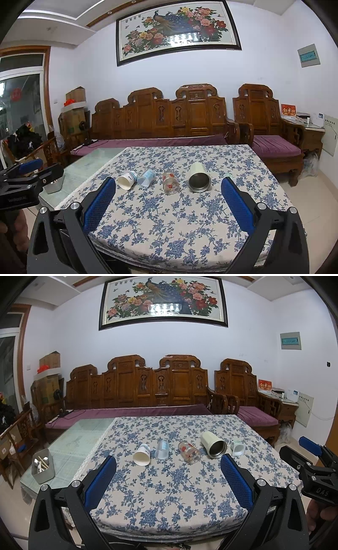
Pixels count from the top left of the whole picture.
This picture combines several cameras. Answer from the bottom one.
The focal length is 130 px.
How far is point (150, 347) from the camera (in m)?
1.479
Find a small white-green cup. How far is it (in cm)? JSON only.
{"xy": [237, 448], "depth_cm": 52.9}
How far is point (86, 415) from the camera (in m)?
1.356
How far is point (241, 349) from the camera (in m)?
1.455
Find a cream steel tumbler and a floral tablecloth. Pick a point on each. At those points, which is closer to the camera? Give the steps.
Cream steel tumbler: at (213, 444), depth ≈ 54.4 cm
Floral tablecloth: at (169, 487), depth ≈ 40.1 cm
Compare the depths: 40.1 < 54.4
Closer to the camera: floral tablecloth
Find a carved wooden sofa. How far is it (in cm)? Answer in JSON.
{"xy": [137, 390], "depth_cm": 158.9}
